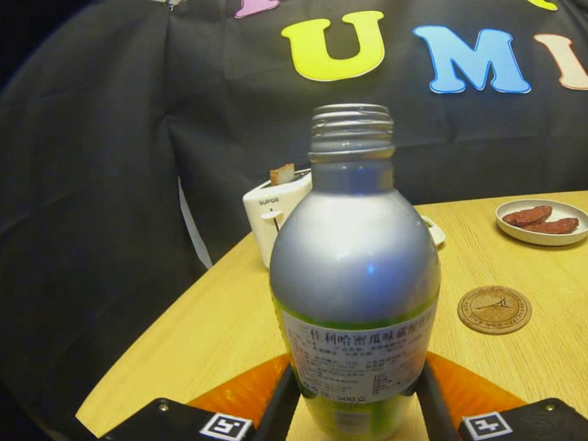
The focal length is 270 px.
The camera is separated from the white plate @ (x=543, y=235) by 0.287 metres.
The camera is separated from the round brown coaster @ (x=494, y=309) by 0.220 metres.
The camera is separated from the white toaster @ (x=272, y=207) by 0.402 metres.
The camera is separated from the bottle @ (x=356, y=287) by 0.073 metres.
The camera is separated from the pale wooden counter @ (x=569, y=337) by 0.137 metres.
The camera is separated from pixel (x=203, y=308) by 0.403 metres.
